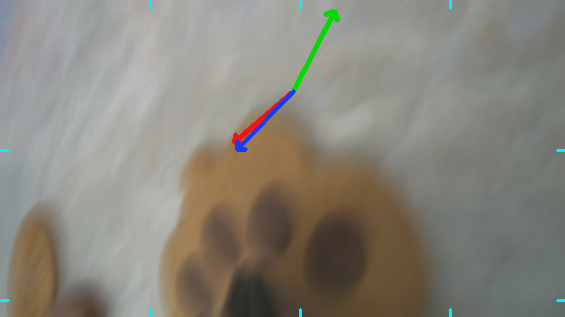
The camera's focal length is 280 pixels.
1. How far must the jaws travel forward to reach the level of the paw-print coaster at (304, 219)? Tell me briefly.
1.5 cm or so.
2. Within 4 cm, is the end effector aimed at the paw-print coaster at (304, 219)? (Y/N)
Y
